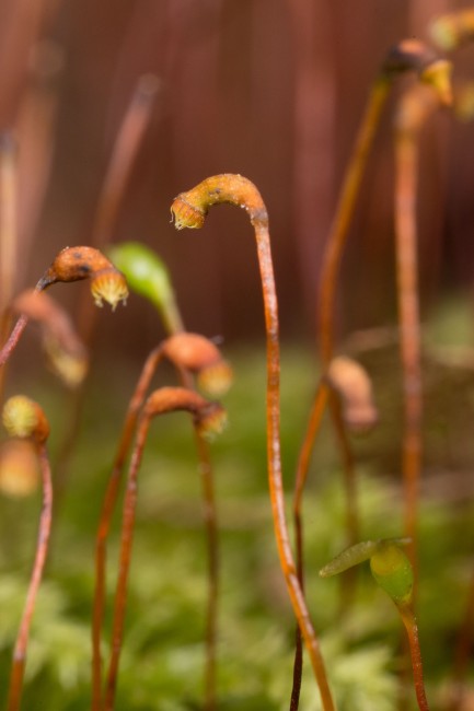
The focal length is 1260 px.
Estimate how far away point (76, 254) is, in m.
0.03
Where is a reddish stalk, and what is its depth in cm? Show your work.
Location: (408, 291)
Edges: (413, 90), (413, 562)
Apparent span = 562 - 90 = 472 px
Actual span ~ 1.7 cm
Distance = focal length * actual span / apparent span = 1260 * 1.7 / 472 = 4.5 cm
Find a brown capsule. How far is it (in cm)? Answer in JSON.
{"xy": [218, 195], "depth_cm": 3.2}
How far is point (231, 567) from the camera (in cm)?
5.4
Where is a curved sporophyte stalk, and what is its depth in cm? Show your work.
Location: (344, 219)
Edges: (296, 503), (405, 39)
Apparent span = sqrt((405 - 296)**2 + (503 - 39)**2) = 477 px
Actual span ~ 1.5 cm
Distance = focal length * actual span / apparent span = 1260 * 1.5 / 477 = 4.0 cm
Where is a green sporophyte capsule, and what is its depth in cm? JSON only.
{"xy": [393, 572], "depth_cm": 3.1}
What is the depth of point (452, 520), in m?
0.06
